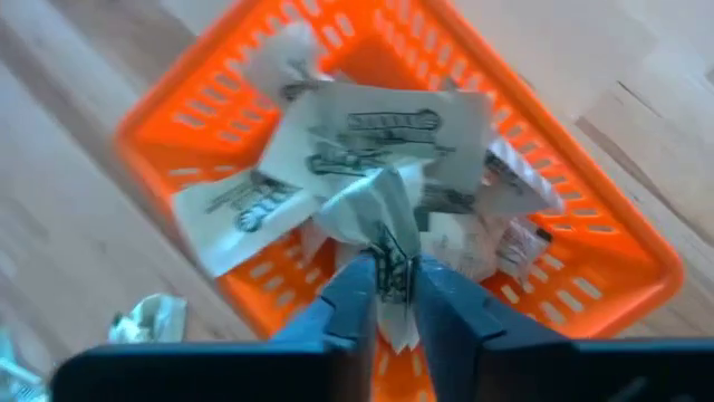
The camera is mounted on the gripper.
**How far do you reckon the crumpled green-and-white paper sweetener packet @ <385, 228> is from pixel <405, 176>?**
Close to 1.9 cm.

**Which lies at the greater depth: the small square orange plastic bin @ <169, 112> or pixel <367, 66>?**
My answer is pixel <367, 66>.

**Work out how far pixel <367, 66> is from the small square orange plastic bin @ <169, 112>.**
8.6 cm or so.

